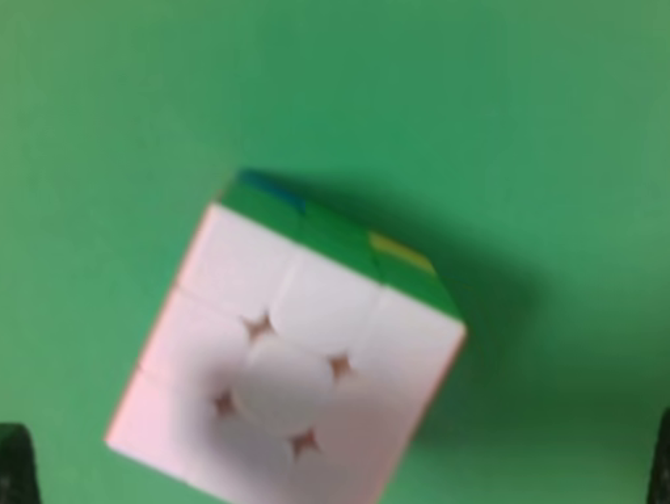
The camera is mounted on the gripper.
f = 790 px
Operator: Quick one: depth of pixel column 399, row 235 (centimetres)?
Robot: 20.8 centimetres
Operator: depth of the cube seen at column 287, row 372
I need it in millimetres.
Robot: 156 millimetres
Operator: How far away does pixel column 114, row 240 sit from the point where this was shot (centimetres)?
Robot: 20.8 centimetres
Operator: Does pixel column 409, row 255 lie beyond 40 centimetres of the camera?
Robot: no
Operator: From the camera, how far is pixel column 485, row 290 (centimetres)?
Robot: 21.1 centimetres
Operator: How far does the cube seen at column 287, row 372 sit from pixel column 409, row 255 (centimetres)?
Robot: 5.8 centimetres
